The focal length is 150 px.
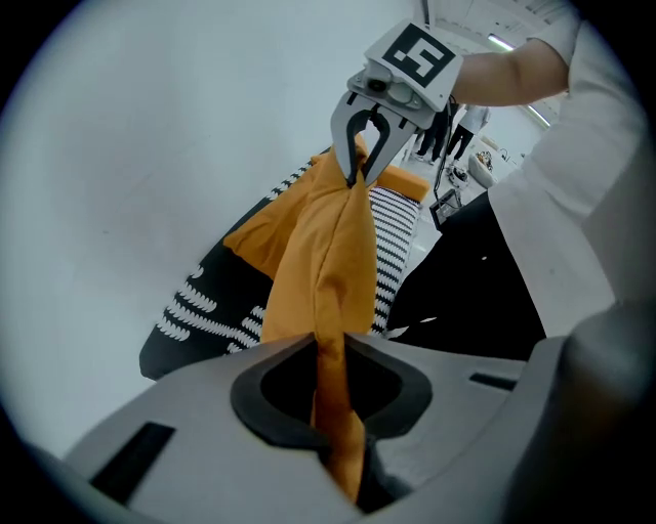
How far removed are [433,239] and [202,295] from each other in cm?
179.8

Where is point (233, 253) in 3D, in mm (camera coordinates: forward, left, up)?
(503, 333, 22)

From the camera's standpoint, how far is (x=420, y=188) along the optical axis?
0.963 meters

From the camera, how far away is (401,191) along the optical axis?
1.050m

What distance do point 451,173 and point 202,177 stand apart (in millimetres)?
3396

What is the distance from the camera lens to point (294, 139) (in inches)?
22.72

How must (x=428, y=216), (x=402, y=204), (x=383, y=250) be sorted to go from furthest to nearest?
(x=428, y=216) > (x=402, y=204) > (x=383, y=250)

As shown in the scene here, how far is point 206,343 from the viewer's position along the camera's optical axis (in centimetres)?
45.3

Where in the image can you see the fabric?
[328,256]

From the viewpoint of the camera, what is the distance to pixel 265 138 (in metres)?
0.455

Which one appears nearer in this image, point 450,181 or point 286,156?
point 286,156

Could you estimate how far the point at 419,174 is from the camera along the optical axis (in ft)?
6.825

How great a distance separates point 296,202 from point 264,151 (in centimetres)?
23.6

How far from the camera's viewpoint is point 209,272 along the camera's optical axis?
455mm

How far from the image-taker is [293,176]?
2.212ft

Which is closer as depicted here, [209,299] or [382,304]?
[209,299]

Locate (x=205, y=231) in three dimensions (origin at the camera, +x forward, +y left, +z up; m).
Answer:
(0.429, 0.397, 0.091)

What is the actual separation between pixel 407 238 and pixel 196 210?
102.4cm
